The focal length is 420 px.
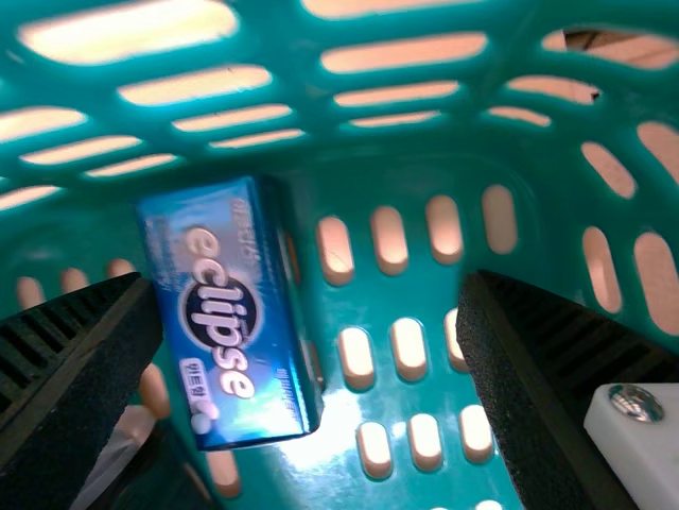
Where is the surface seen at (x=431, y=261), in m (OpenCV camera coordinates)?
(0.030, 0.004, 0.137)

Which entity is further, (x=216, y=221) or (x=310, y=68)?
(x=216, y=221)

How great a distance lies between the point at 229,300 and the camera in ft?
0.388

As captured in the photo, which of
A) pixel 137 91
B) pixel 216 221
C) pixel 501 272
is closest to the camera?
pixel 137 91

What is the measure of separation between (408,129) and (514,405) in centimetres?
7.2

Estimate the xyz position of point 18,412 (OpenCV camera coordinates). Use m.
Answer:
(-0.055, 0.028, 0.070)

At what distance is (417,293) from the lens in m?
0.139

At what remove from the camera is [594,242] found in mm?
114

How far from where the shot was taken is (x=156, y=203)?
116mm

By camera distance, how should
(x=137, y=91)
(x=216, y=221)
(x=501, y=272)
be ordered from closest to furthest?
(x=137, y=91) → (x=216, y=221) → (x=501, y=272)

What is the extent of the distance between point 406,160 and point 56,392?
0.354ft

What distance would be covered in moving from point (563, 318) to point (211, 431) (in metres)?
0.102

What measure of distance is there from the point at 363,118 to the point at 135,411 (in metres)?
0.111

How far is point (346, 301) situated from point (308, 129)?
0.202ft

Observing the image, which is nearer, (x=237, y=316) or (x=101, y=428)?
(x=101, y=428)

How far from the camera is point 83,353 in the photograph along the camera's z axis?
84 millimetres

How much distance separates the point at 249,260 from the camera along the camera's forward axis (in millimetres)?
117

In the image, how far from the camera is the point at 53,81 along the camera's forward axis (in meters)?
0.059

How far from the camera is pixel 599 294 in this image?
11.7 centimetres

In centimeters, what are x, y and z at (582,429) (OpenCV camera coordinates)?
(3.9, 2.9, 6.6)

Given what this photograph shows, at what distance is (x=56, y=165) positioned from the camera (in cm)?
9.6

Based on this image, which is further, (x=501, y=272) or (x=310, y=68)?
(x=501, y=272)

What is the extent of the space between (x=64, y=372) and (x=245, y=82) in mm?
65
